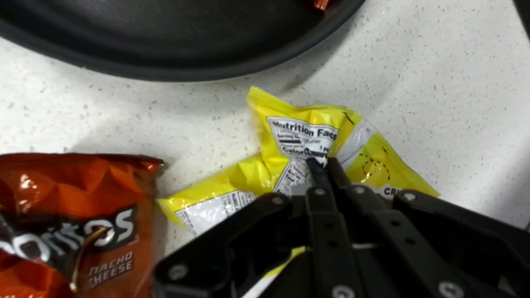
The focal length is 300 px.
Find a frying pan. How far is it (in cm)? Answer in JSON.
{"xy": [177, 45], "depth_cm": 18.8}
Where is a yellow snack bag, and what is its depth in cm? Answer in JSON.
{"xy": [281, 161], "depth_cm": 18.7}
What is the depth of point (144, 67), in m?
0.14
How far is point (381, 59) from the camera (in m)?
0.25
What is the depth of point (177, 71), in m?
0.14
